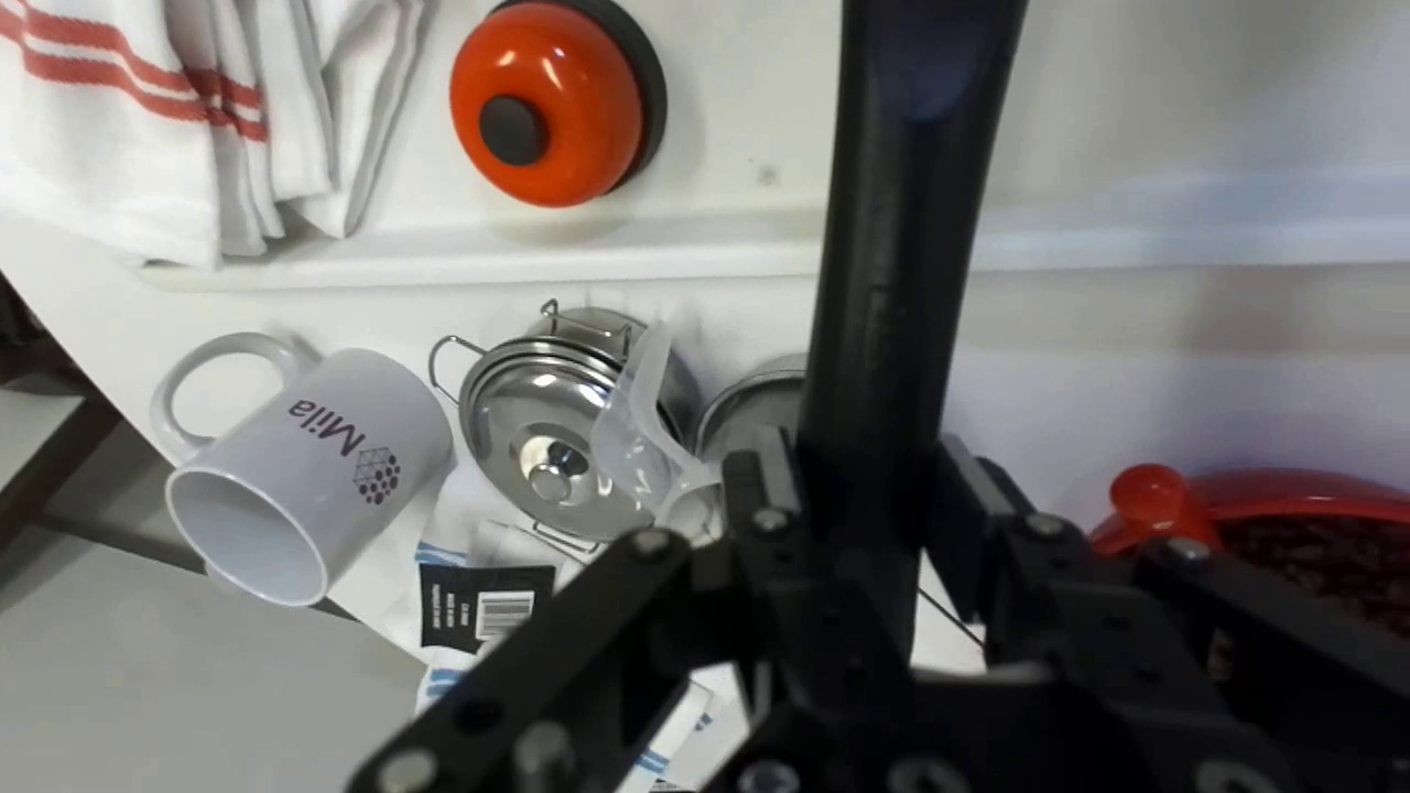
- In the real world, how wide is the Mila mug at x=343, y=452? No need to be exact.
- Around 12 cm, I'd say.
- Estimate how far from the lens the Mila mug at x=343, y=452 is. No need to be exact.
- Maybe 34 cm.
